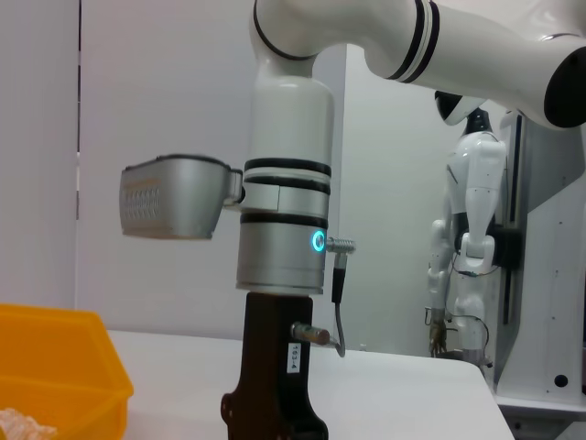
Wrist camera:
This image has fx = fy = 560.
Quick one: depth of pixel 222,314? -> 84.2 cm
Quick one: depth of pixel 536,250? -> 196.2 cm
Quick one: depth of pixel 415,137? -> 261.4 cm
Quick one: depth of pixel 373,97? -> 263.3 cm
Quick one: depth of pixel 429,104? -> 258.3 cm
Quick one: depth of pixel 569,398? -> 195.6 cm
